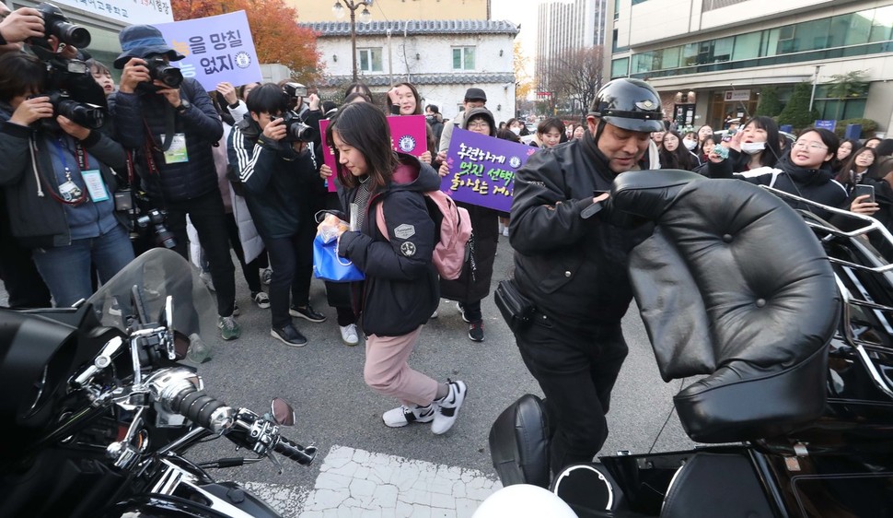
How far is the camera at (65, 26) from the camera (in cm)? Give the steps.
Edges: (36, 7), (88, 45)
Real span ≈ 35.9 cm
Apparent span = sqrt((88 - 36)^2 + (45 - 7)^2) = 64 px
Focal length ≈ 490 px
Depth = focal length * real span / apparent span = 490 * 35.9 / 64 = 274.9 cm
